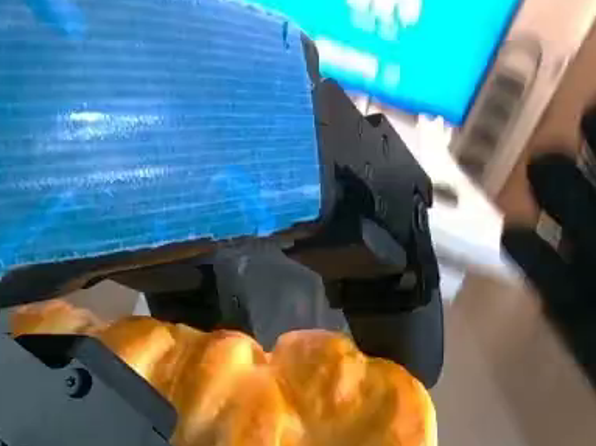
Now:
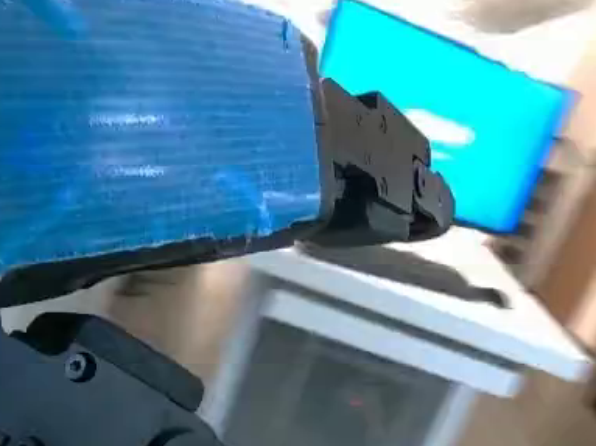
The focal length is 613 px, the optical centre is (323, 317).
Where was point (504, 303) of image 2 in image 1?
[457, 203]
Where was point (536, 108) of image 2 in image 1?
out of view
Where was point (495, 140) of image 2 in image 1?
[448, 19]
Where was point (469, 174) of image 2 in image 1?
[418, 58]
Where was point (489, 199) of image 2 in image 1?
[441, 88]
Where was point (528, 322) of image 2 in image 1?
[478, 222]
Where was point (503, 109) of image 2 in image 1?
out of view
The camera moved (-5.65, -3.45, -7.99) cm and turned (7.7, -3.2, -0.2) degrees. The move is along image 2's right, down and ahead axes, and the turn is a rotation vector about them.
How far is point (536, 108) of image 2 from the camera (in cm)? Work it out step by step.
Same point in image 1: out of view, so can't triangulate
Depth ≈ 126.8 cm
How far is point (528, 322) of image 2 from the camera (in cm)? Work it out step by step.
Same point in image 1: (478, 222)
Lens distortion: small
With the camera's turn undone = (478, 222) rotated by (-7.7, 3.2, 0.2) degrees = (513, 305)
Disparity in y = 305 − 322 = -17 px
Pixels from centre = 305 − 317 = -12 px
Depth = (focal length × move down − pixels from centre × move ahead) ÷ disparity = (613 × (-3.45) − (-12) × (-7.99)) ÷ (-17) = (-2114.85 − 95.88) ÷ (-17) = -2210.73 ÷ (-17) = 130.0 cm
